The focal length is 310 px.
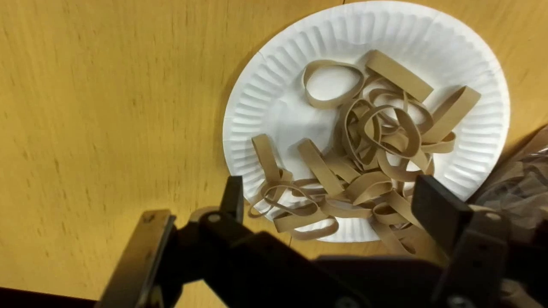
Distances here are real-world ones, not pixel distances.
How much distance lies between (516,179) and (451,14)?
0.138 metres

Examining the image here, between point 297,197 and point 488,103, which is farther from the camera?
point 297,197

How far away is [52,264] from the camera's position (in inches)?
16.06

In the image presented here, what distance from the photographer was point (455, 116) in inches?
9.13

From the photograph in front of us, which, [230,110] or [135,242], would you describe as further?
[230,110]

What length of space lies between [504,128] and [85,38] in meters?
0.338

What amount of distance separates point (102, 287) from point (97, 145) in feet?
0.778

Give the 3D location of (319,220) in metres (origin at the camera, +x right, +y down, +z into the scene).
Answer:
(0.044, 0.064, 0.303)

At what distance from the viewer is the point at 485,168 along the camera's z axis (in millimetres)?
268

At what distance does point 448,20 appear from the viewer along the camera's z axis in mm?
207

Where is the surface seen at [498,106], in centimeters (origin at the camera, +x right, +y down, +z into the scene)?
(17.2, -3.7, 23.9)

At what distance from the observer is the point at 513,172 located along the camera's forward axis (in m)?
0.247

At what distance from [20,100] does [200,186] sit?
6.98 inches

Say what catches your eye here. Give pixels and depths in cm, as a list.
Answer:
- plate (248, 107): 25.6 cm

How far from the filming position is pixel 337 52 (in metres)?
0.231

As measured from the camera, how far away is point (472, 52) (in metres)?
0.219

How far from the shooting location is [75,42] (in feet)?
0.822
